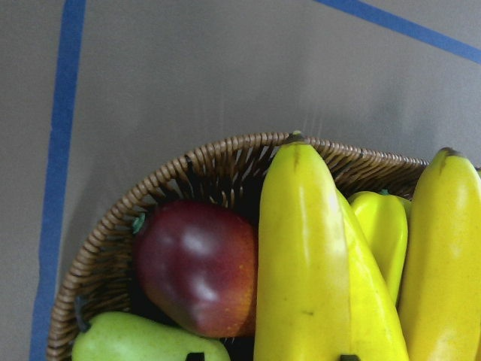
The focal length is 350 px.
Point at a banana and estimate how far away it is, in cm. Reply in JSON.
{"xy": [303, 320], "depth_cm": 14.8}
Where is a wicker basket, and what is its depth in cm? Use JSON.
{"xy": [222, 172], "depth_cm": 19.5}
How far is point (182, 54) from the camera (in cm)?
19.8
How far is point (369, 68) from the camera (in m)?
0.247
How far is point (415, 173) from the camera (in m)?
0.229
